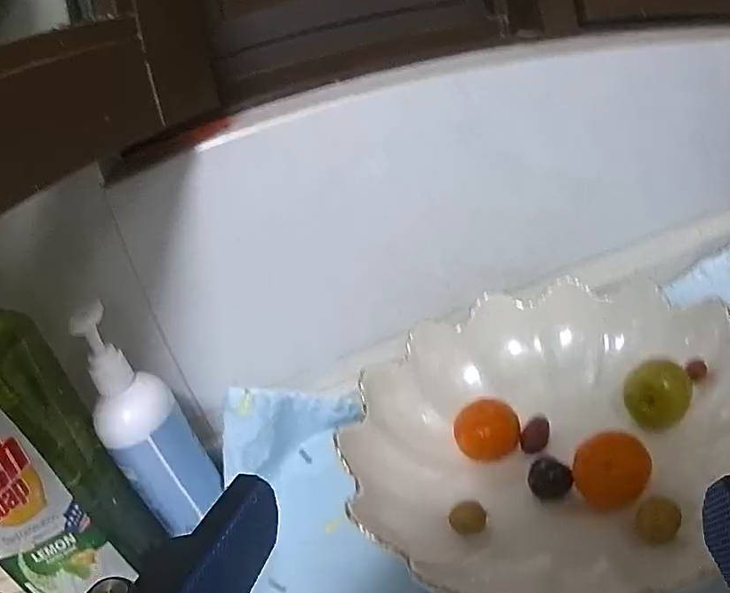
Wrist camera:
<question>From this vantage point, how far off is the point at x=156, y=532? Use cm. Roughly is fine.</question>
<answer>About 34 centimeters from the camera.</answer>
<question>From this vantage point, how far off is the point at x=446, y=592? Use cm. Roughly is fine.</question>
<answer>About 21 centimeters from the camera.</answer>
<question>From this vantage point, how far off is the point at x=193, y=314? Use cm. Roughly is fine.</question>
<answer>About 37 centimeters from the camera.</answer>
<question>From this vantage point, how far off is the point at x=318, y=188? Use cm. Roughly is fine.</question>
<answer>About 37 centimeters from the camera.</answer>
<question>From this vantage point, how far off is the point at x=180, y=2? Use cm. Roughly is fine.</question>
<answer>About 30 centimeters from the camera.</answer>
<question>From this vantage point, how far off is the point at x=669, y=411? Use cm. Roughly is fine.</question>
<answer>About 31 centimeters from the camera.</answer>
